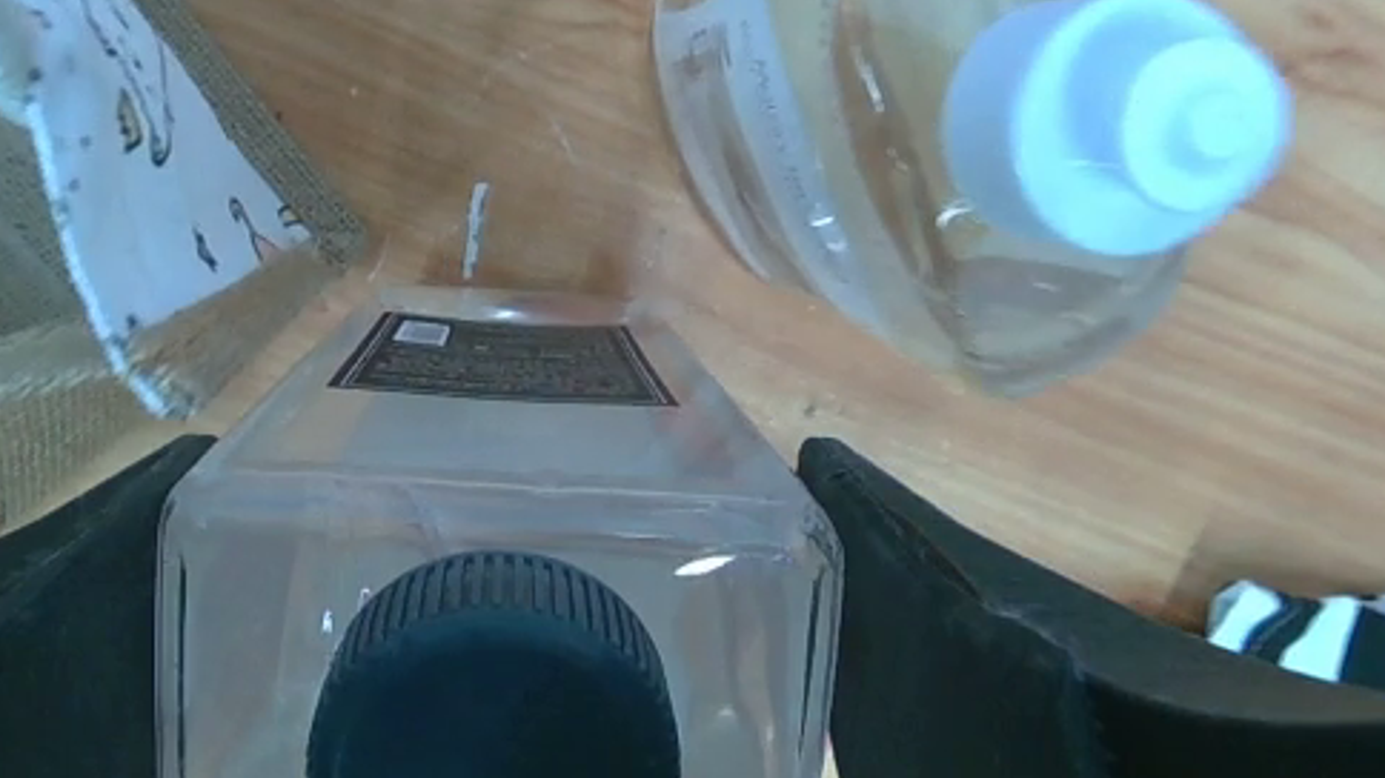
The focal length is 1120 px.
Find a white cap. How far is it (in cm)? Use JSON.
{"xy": [1114, 115], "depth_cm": 11.6}
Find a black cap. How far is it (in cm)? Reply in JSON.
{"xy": [496, 730], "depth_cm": 9.0}
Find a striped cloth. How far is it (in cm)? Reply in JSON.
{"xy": [1360, 642], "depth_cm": 32.3}
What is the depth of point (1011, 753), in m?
0.082
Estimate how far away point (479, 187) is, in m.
0.297
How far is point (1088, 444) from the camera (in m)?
0.326
